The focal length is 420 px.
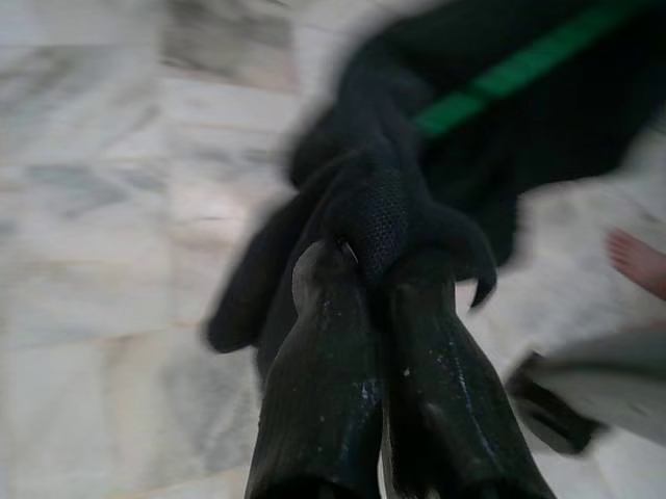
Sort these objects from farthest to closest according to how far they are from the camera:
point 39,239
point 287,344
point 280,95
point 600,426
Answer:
point 280,95, point 39,239, point 600,426, point 287,344

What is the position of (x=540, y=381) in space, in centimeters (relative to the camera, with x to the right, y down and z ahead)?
(19.7, 12.2, 39.2)

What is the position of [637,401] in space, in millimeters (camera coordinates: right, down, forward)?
(221, 108, 300)

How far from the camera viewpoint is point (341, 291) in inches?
2.82

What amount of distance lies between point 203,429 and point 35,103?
0.72 m

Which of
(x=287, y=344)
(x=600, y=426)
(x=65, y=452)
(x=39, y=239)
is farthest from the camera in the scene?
(x=39, y=239)

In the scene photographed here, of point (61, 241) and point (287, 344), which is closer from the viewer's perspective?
point (287, 344)

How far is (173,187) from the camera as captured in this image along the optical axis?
812 mm

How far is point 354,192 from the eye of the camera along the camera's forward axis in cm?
9.0

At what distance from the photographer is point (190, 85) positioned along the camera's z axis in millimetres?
891

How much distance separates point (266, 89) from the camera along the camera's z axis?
914 mm

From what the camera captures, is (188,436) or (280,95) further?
(280,95)

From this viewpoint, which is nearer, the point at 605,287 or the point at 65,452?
the point at 65,452

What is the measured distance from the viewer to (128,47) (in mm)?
907

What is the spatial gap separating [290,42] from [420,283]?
1037mm

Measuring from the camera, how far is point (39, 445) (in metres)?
0.62

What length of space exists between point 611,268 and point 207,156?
0.89 metres

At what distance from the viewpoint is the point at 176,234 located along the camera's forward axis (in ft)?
2.58

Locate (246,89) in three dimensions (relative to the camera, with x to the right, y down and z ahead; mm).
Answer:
(-188, -355, 906)

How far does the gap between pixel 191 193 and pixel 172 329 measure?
0.26 metres

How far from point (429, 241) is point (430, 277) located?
1.5cm

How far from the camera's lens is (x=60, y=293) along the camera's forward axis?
0.74 m

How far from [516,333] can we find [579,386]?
1.582 feet
